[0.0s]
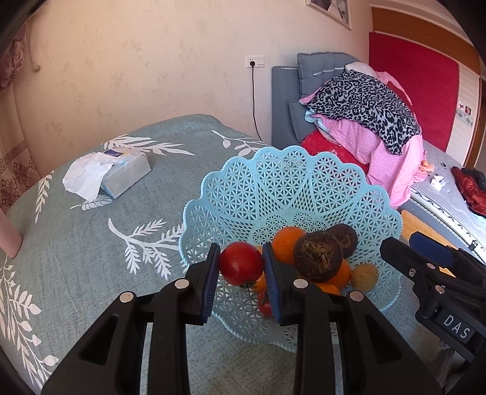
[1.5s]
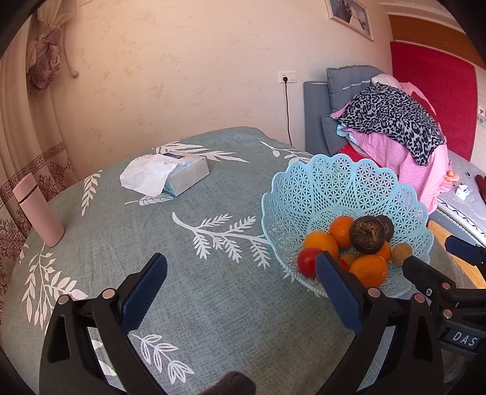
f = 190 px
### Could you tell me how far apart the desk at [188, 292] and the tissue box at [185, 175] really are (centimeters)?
~21.0 cm

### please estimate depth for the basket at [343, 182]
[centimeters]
~25.3 cm

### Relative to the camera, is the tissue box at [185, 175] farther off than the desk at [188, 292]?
yes

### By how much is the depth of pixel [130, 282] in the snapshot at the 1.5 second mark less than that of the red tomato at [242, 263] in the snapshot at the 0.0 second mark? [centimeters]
3.3 cm

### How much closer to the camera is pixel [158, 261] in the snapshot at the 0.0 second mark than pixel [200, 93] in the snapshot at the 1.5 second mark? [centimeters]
76.3 cm

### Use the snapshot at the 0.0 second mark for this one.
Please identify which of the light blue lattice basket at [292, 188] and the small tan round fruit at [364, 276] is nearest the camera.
the small tan round fruit

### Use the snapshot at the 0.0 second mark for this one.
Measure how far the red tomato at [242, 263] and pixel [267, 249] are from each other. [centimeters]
~1.8 cm

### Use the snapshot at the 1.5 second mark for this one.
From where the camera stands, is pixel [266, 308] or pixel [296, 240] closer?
pixel [266, 308]

